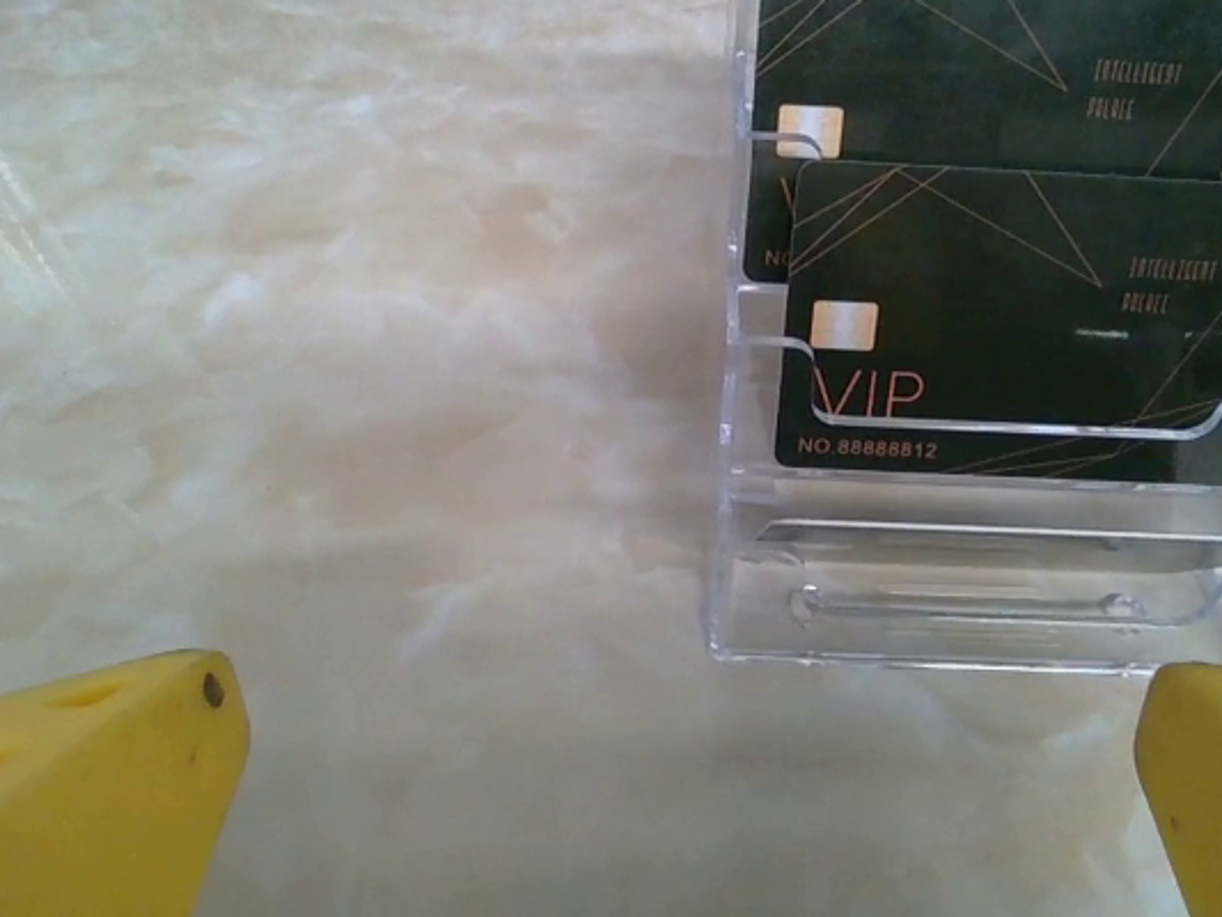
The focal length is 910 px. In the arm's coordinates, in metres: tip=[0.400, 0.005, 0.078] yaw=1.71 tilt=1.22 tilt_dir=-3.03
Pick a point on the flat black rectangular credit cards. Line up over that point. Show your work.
Flat black rectangular credit cards: at (1044, 308)
Where the gripper would land: (662, 878)
Offset right in the picture: about 0.061 m
Offset up in the picture: about 0.073 m
Picture right, in the arm's axes = (cos(yaw), sin(yaw)) = (cos(1.71), sin(1.71)) = (-0.139, 0.990)
Picture up, in the arm's axes = (-sin(yaw), cos(yaw)) = (-0.990, -0.139)
Move = offset right * picture right + offset up * picture up = 0.061 * (-0.139, 0.990) + 0.073 * (-0.990, -0.139) = (-0.081, 0.050) m
Target = tip + move = (0.400, 0.005) + (-0.081, 0.050) = (0.319, 0.055) m
Length of the move = sqrt((-0.081)^2 + 0.050^2) = 0.095 m
Lined up already (within 0.02 m)? 0.095 >= 0.02, so no
